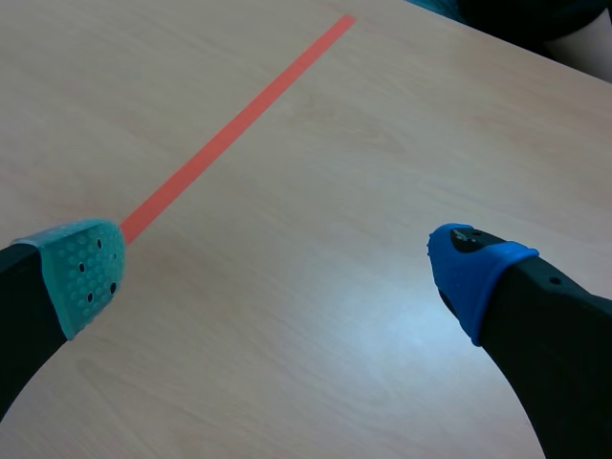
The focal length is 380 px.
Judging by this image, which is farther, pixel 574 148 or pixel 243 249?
pixel 574 148

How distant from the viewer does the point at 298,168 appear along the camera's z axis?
1.268ft

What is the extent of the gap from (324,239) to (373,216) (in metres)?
0.056

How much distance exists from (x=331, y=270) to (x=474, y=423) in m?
0.160

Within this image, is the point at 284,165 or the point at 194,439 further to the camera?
the point at 284,165

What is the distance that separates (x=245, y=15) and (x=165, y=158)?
0.908 ft

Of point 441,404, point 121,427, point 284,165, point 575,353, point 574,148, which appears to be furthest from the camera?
point 574,148

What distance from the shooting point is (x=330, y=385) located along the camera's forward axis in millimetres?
280

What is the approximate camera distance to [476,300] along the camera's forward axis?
3.60 inches

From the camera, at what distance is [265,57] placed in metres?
0.477

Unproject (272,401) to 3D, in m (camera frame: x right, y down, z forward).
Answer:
(-0.029, 0.126, 0.271)

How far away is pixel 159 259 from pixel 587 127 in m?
0.527

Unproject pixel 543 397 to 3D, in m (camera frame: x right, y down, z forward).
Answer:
(0.046, 0.034, 0.074)

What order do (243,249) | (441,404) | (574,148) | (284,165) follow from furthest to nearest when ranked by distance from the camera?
(574,148) → (284,165) → (243,249) → (441,404)

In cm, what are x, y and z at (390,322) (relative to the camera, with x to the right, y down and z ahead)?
(6.5, 7.9, 31.0)

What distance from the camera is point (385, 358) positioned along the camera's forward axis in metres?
0.295

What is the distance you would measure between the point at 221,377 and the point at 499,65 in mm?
533

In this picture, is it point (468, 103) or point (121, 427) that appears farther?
point (468, 103)

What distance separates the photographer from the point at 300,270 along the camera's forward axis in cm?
32.7

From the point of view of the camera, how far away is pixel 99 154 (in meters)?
0.368

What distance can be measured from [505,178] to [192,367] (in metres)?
0.366

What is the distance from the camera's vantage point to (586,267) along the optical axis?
0.362 meters

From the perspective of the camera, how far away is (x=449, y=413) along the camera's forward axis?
278mm
